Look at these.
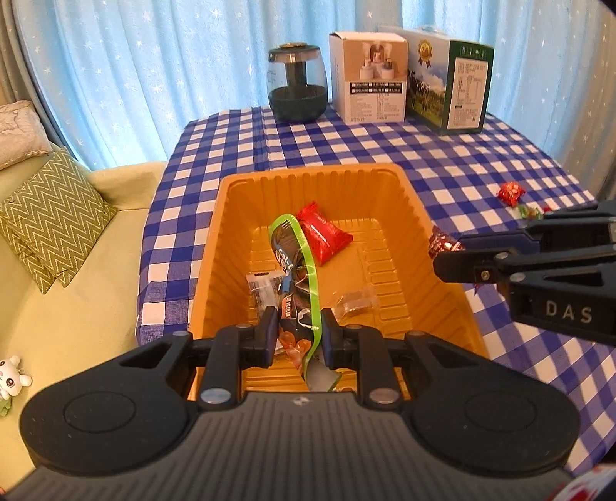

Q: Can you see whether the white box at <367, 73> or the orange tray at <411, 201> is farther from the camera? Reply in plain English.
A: Comparing how far the white box at <367, 73> and the orange tray at <411, 201> are from the camera, the farther is the white box.
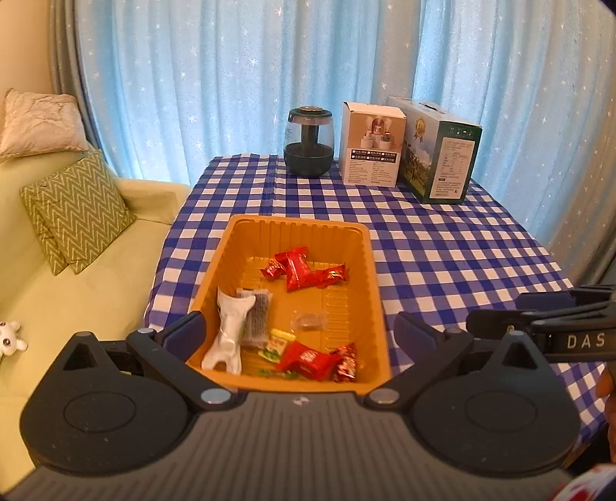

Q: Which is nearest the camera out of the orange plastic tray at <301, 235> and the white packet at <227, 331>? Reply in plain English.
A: Of the orange plastic tray at <301, 235> and the white packet at <227, 331>, the one in front from the camera's view is the white packet.
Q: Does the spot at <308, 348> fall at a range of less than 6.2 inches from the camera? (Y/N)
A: N
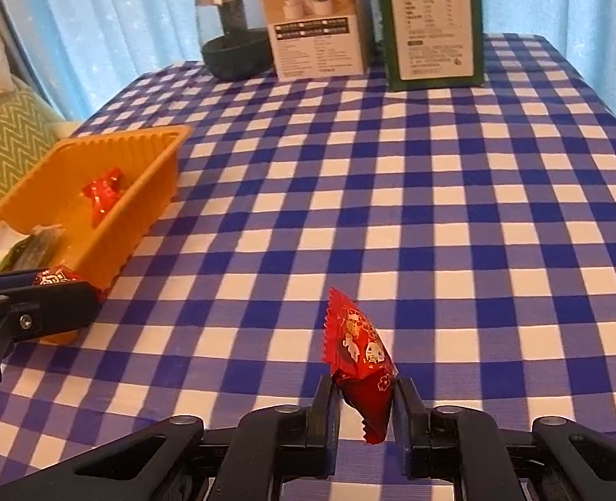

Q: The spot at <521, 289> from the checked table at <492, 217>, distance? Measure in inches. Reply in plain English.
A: The 3D distance between the spot at <521, 289> and the checked table at <492, 217> comes to 3.3 inches.
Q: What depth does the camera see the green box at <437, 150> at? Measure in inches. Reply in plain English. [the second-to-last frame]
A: The camera sees the green box at <437, 150> at a depth of 21.1 inches.
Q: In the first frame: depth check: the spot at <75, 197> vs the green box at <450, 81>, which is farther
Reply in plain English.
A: Checking the spot at <75, 197> against the green box at <450, 81>, the farther from the camera turns out to be the spot at <75, 197>.
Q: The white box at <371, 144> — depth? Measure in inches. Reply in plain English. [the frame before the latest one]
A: The photo places the white box at <371, 144> at a depth of 24.1 inches.
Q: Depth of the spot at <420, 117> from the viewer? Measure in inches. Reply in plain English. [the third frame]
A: The depth of the spot at <420, 117> is 20.2 inches.
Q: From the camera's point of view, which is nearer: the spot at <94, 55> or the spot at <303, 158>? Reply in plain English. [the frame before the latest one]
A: For the spot at <94, 55> versus the spot at <303, 158>, closer to the camera is the spot at <303, 158>.
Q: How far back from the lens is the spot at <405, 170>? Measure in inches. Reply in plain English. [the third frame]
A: Relative to the camera, the spot at <405, 170> sits at a depth of 17.5 inches.
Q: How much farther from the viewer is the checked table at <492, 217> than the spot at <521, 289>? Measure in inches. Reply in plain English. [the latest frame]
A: Measured from the camera, the checked table at <492, 217> sits behind the spot at <521, 289> by 2.5 inches.
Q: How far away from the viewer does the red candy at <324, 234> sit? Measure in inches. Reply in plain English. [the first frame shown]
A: Judging by eye, the red candy at <324, 234> is 11.9 inches from the camera.
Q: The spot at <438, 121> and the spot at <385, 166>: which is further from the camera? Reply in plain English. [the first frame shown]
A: Given the spot at <438, 121> and the spot at <385, 166>, the farther one from the lens is the spot at <438, 121>.
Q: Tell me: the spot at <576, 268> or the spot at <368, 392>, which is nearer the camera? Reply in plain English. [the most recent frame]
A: Looking at the spot at <576, 268> and the spot at <368, 392>, the camera sits closer to the spot at <368, 392>.
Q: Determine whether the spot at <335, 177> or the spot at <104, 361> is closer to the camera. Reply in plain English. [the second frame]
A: Between the spot at <104, 361> and the spot at <335, 177>, the nearer to the camera turns out to be the spot at <104, 361>.
